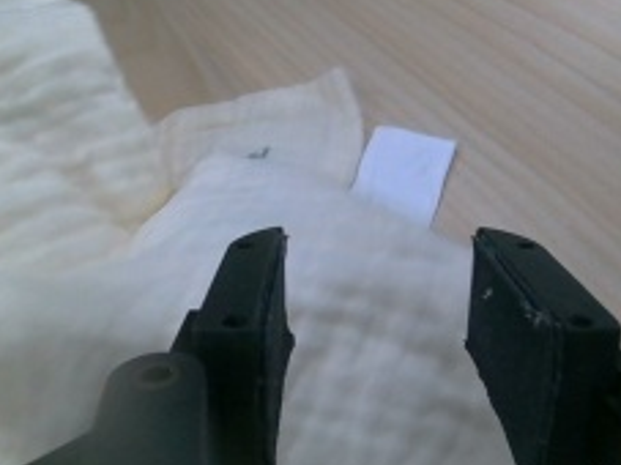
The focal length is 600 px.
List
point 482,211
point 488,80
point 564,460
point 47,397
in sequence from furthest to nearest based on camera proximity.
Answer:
point 488,80, point 482,211, point 47,397, point 564,460

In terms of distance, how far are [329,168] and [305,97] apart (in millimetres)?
37

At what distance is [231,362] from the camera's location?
71 mm

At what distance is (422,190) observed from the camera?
0.614 feet

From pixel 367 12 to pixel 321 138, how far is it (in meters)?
0.068

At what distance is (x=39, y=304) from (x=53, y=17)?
0.103 m

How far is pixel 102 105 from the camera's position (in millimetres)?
194

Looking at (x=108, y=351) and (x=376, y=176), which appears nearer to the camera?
(x=108, y=351)

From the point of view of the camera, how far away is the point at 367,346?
157mm

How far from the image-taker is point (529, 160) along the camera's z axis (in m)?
0.185

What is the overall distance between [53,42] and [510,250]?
163mm

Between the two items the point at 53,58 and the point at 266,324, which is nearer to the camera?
the point at 266,324

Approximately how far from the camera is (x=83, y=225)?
0.177 metres

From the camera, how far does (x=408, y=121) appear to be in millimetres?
205

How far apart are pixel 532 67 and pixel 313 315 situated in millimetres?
120

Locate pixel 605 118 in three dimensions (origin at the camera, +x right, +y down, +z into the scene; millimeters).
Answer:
(94, -36, 187)

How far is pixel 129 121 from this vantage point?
0.653 feet

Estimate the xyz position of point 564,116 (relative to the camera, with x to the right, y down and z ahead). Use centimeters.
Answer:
(8.3, -3.8, 19.1)

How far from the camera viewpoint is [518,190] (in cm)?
18.0

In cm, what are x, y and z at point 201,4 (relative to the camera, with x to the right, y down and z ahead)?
(-5.0, -10.4, 27.3)

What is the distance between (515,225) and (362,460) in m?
0.081

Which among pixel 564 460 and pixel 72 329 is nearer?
pixel 564 460

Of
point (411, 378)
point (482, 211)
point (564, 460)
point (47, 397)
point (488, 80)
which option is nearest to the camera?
point (564, 460)
